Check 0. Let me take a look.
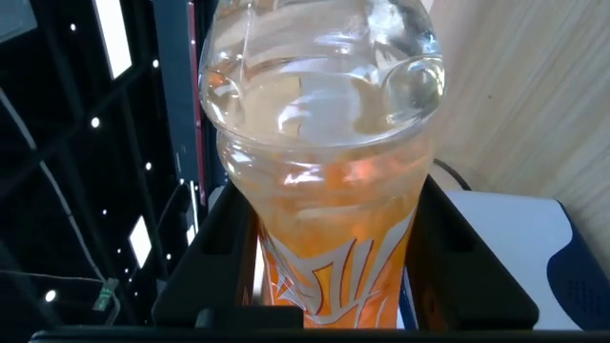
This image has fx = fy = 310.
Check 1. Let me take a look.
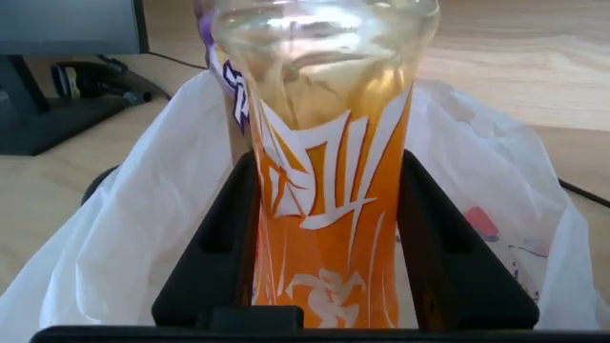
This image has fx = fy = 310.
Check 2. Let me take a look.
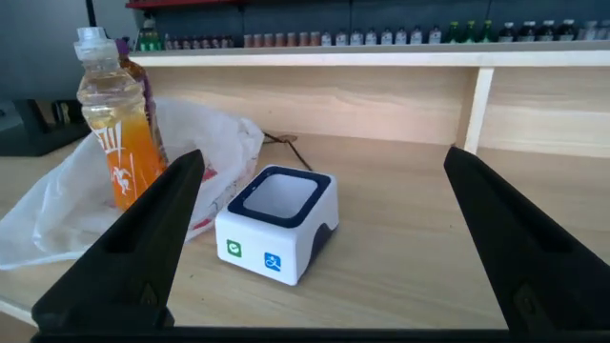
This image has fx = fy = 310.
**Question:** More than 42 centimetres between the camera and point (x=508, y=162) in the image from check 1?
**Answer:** no

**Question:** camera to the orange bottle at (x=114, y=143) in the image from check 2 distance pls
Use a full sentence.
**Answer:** The distance from the camera to the orange bottle at (x=114, y=143) in the image from check 2 comes out to 37.3 centimetres.

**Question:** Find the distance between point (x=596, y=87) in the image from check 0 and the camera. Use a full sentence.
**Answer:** Point (x=596, y=87) in the image from check 0 has a depth from the camera of 17.3 centimetres.

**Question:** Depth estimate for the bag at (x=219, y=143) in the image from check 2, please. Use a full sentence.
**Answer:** From where the picture was taken, the bag at (x=219, y=143) in the image from check 2 is about 54.3 centimetres away.

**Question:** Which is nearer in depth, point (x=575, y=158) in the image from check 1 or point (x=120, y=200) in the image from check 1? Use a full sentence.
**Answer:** Between point (x=575, y=158) in the image from check 1 and point (x=120, y=200) in the image from check 1, the one more in the foreground is point (x=120, y=200) in the image from check 1.

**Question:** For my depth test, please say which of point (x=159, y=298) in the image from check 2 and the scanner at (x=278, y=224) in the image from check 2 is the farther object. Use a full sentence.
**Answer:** Given point (x=159, y=298) in the image from check 2 and the scanner at (x=278, y=224) in the image from check 2, the farther one from the lens is the scanner at (x=278, y=224) in the image from check 2.

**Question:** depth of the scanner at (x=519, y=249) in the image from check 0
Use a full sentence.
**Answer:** In camera coordinates, the scanner at (x=519, y=249) in the image from check 0 has a depth of 15.3 centimetres.

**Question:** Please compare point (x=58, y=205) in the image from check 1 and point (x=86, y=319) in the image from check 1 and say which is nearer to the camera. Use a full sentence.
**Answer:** Of point (x=58, y=205) in the image from check 1 and point (x=86, y=319) in the image from check 1, the shallower in depth is point (x=86, y=319) in the image from check 1.

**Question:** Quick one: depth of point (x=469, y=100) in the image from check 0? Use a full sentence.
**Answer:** From the lens, point (x=469, y=100) in the image from check 0 is about 29.2 centimetres away.

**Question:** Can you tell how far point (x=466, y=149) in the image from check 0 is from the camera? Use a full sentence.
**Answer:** By my estimate, point (x=466, y=149) in the image from check 0 is 28.6 centimetres from the camera.

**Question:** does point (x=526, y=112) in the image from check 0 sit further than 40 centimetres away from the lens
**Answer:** no

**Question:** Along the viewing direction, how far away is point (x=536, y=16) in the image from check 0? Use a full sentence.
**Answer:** The camera is separated from point (x=536, y=16) in the image from check 0 by 22.3 centimetres.

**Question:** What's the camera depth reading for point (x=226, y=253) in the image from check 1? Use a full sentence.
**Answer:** Point (x=226, y=253) in the image from check 1 is at a depth of 8.3 centimetres.

